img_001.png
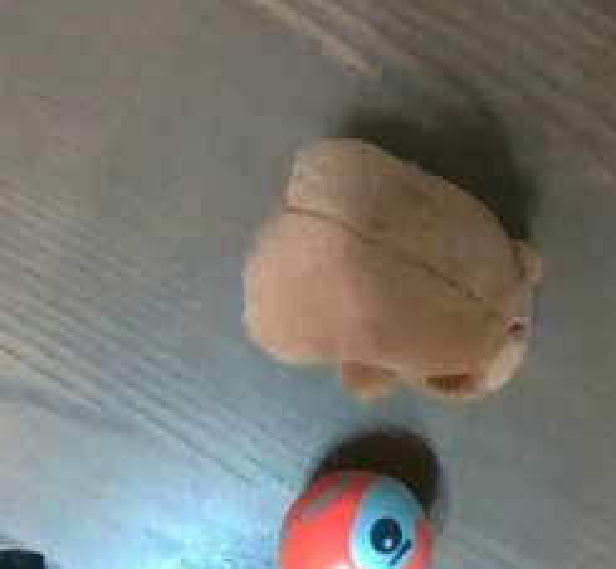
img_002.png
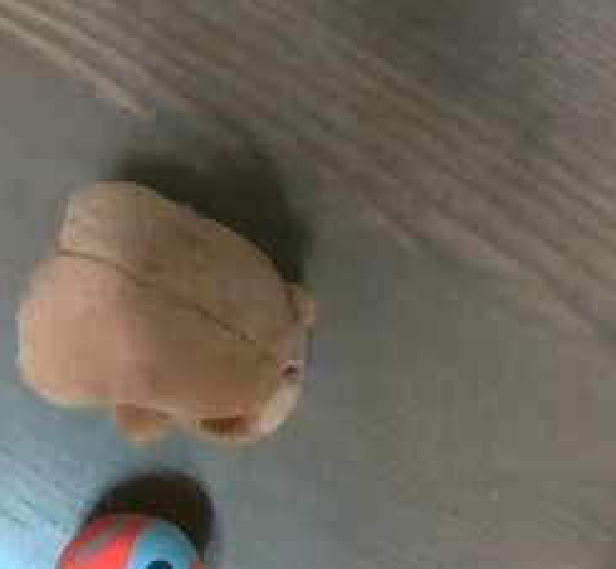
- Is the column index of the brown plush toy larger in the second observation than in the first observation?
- no
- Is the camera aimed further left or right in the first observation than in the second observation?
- left
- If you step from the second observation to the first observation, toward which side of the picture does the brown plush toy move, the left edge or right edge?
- right edge
